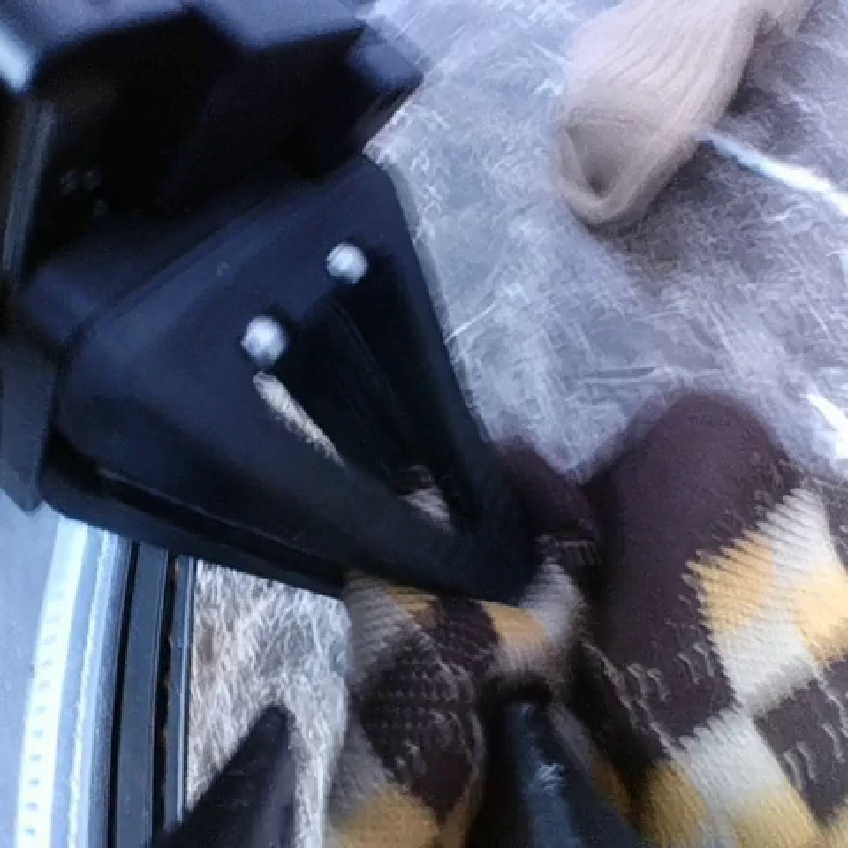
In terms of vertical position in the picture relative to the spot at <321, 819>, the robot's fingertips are further up.
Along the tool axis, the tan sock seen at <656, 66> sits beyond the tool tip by 0.09 metres.
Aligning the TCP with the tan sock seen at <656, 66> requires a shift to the right.
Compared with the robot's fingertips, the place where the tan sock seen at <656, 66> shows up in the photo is higher.
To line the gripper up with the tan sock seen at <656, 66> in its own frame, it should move 0.06 metres to the right and 0.12 metres up.
